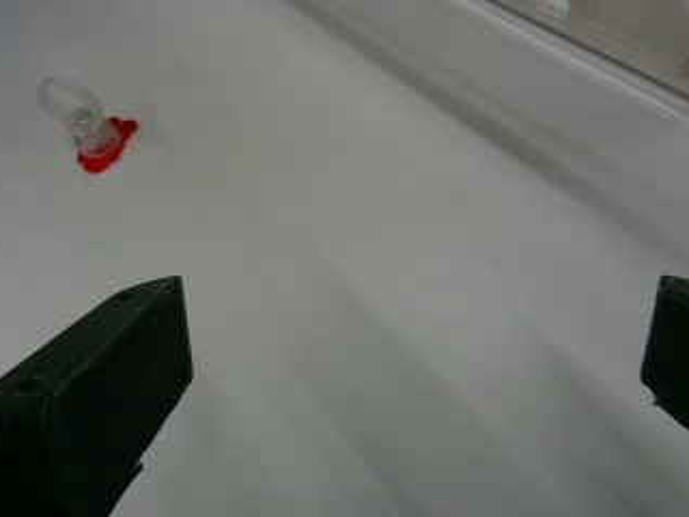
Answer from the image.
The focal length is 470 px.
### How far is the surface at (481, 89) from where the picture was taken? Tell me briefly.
Looks like 18cm.

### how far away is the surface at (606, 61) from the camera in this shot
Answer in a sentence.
That's 17cm.

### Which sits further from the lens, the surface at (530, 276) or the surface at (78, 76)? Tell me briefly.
The surface at (78, 76), by depth.

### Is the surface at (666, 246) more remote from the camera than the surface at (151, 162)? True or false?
false

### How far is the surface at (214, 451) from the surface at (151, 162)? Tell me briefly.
Somewhere around 12cm.

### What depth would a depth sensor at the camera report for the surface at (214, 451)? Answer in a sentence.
That's 13cm.

